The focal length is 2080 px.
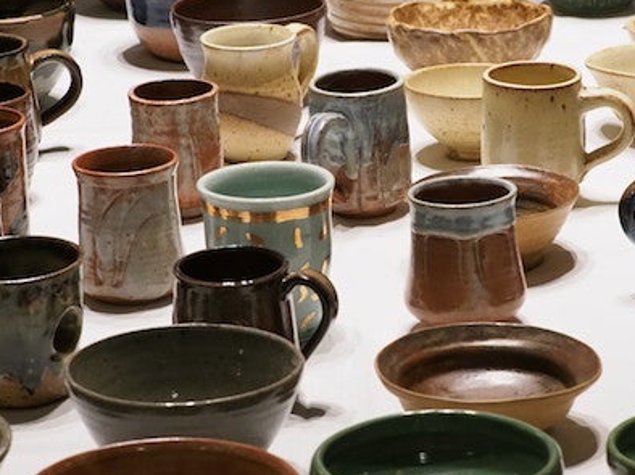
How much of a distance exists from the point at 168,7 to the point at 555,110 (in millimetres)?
642

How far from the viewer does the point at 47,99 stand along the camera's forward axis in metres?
2.28

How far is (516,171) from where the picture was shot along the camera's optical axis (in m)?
1.91

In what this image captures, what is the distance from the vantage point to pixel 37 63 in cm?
218

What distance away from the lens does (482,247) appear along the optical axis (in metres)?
1.71

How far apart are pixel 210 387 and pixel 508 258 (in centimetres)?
31

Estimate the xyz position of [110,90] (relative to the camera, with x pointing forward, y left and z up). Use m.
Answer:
(2.42, 0.24, 0.17)

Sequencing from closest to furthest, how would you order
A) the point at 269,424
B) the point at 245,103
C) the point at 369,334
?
the point at 269,424 → the point at 369,334 → the point at 245,103

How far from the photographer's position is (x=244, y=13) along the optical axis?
239 centimetres

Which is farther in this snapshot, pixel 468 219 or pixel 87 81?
pixel 87 81

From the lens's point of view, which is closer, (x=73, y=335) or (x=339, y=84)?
(x=73, y=335)

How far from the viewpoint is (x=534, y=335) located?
1.63m

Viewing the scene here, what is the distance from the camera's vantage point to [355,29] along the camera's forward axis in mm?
2556

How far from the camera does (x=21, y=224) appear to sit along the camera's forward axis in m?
1.92

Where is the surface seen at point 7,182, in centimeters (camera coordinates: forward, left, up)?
(188, 28, 5)

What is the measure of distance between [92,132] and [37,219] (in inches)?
10.3

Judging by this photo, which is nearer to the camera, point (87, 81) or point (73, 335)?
point (73, 335)

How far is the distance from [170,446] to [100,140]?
91 centimetres

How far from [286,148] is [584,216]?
1.08 feet

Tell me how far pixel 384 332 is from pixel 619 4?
99 centimetres

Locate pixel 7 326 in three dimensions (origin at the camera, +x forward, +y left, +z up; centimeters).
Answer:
(159, 24, -7)

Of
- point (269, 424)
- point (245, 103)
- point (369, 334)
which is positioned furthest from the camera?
point (245, 103)

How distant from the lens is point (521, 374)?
1616mm
